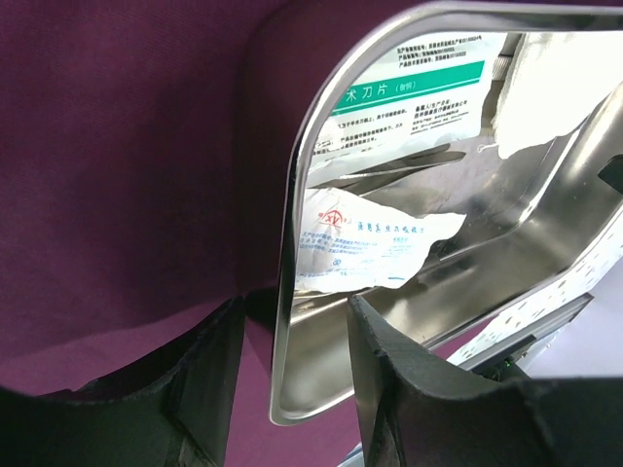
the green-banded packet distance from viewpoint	0.115 m.
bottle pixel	Can't see any bottle.
